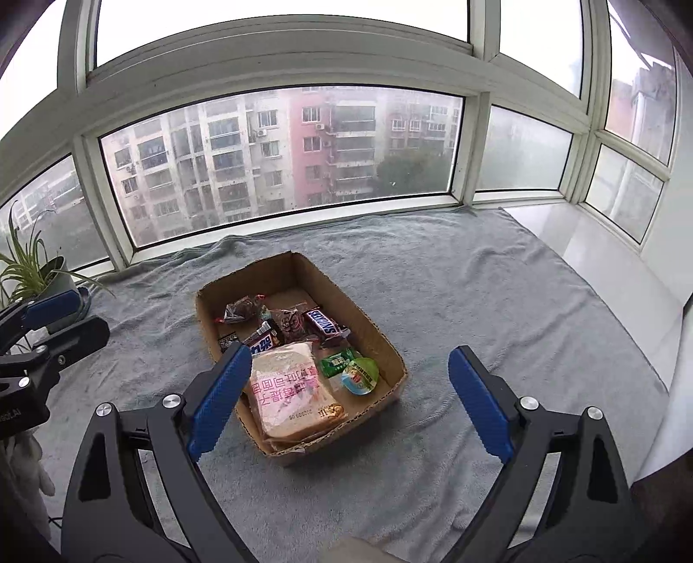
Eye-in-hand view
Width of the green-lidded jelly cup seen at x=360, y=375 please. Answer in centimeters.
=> That'd be about 4.1 centimeters.
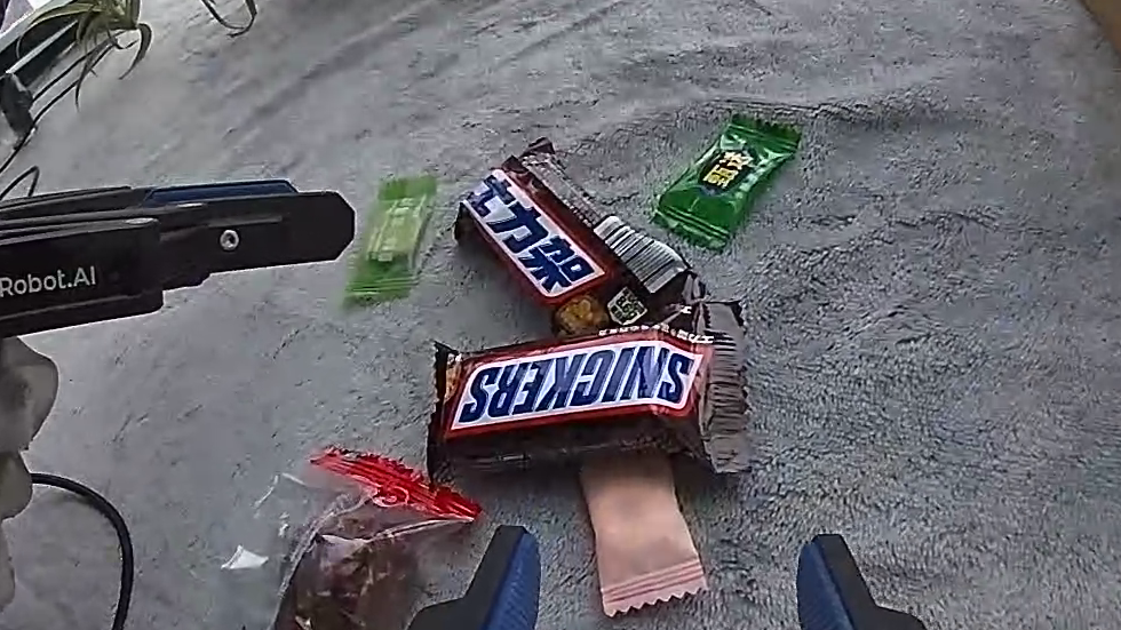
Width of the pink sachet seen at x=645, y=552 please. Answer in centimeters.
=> That'd be about 2.1 centimeters.
